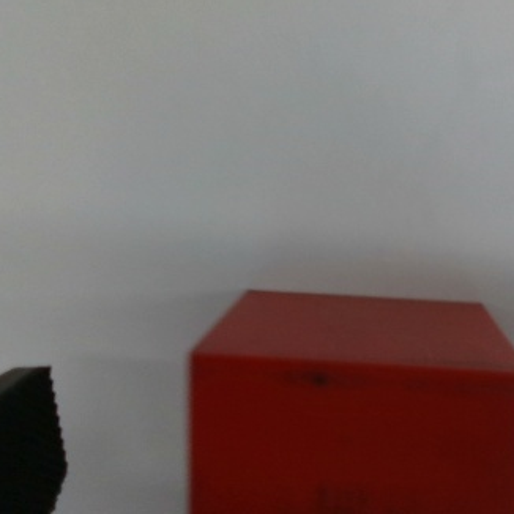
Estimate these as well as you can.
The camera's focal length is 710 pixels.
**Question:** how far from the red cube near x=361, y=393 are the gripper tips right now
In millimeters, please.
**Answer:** 12

